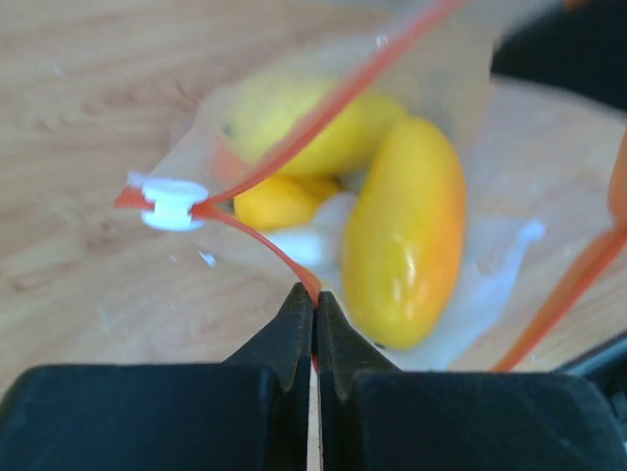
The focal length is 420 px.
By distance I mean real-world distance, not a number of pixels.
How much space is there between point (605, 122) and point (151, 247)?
0.478 m

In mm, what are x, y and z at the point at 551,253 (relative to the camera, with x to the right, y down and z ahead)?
(241, 19, 422)

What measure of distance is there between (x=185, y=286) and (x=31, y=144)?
0.162 m

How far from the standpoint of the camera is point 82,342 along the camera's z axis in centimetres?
32.7

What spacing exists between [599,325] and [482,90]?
0.884 feet

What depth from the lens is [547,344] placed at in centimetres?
41.3

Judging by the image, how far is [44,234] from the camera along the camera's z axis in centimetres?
32.8

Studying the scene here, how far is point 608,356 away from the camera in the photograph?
0.422 metres

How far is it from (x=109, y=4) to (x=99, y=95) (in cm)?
7.8

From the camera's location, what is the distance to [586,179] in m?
0.438

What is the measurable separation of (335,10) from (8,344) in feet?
1.289

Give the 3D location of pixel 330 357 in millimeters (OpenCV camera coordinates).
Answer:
(3, 25, 86)

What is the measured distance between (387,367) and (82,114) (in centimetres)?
35.0

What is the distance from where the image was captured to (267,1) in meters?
0.381

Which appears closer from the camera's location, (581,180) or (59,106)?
(59,106)

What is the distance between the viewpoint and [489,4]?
40.2 centimetres

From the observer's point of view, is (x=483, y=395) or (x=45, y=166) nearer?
(x=483, y=395)

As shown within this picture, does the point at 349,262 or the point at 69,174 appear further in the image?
the point at 69,174

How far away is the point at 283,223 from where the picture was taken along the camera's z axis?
0.829 feet

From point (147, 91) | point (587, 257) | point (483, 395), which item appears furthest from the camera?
point (587, 257)

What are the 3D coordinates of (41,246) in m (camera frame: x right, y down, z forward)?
(-0.211, 0.008, 0.326)

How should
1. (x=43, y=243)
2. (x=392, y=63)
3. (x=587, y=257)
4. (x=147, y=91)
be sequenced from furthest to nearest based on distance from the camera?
(x=587, y=257) → (x=392, y=63) → (x=147, y=91) → (x=43, y=243)

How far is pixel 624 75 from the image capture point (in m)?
0.128
